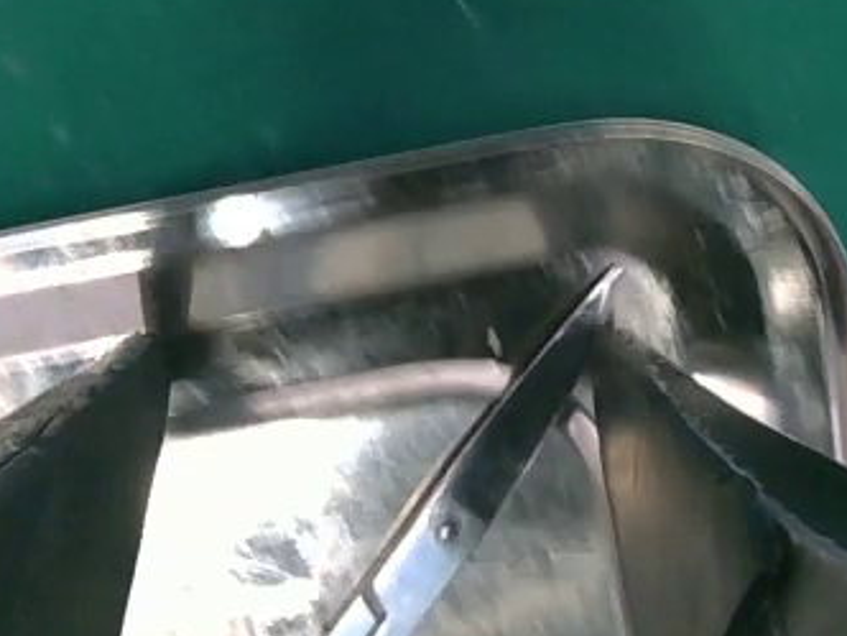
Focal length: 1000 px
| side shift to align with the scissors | 10 millimetres to the right |
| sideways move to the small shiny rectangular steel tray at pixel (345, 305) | 5 millimetres to the left |
